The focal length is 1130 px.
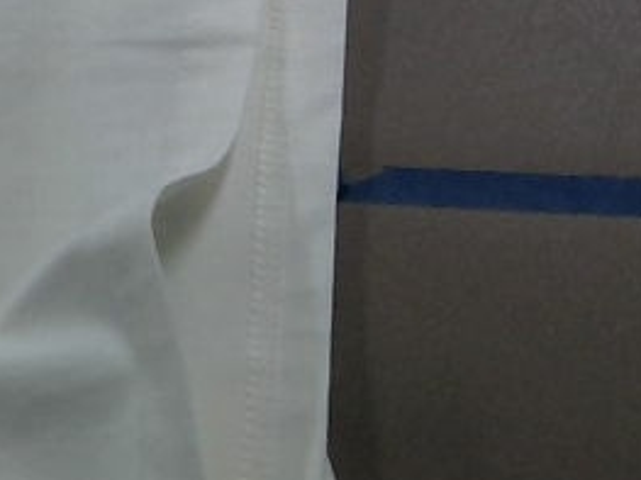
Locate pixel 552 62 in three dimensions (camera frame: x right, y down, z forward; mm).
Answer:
(59, -46, 294)

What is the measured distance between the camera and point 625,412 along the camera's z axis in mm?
270

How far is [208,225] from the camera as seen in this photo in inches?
10.93

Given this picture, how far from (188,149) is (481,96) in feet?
0.25

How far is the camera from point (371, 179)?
11.28 inches

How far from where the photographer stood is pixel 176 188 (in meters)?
0.28

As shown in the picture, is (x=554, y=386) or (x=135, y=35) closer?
(x=554, y=386)

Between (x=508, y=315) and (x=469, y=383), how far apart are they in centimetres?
1.9

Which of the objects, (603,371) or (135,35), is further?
(135,35)

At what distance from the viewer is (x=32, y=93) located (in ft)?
0.95

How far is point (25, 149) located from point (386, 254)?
9.6 cm

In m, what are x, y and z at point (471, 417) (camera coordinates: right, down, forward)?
(0.034, 0.040, 0.270)

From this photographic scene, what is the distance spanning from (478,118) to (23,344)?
12.6cm

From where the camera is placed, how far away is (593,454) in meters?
0.27

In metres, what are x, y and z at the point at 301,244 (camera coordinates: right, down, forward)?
(-0.005, 0.001, 0.277)

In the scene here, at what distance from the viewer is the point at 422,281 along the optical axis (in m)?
0.28

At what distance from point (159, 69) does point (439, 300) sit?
0.09m

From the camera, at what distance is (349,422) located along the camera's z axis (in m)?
0.27

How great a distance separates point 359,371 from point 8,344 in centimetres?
8.3

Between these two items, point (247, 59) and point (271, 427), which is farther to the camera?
point (247, 59)

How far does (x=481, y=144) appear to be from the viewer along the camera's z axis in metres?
0.29
